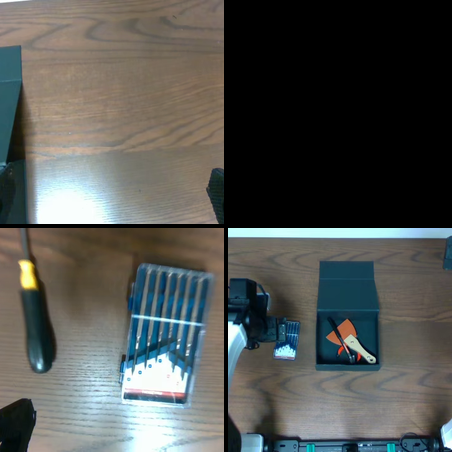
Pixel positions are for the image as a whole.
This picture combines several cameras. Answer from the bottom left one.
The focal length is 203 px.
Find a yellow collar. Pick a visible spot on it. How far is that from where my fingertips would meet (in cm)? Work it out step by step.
Where the fingertips would meet: pixel (131, 412), depth: about 9.5 cm
Yellow collar: pixel (28, 276), depth: about 17.4 cm
Ahead = object depth - fingertip depth = 17.4 - 9.5 = 7.9 cm
Right of the fingertips: about -9.0 cm
Down from the fingertips: about -8.9 cm
Distance = sqrt(ahead^2 + right^2 + down^2) = sqrt(7.9^2 + (-9.0)^2 + (-8.9)^2) = 14.9 cm
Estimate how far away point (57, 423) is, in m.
0.216
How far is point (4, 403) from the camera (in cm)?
20.8
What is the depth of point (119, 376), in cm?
21.0
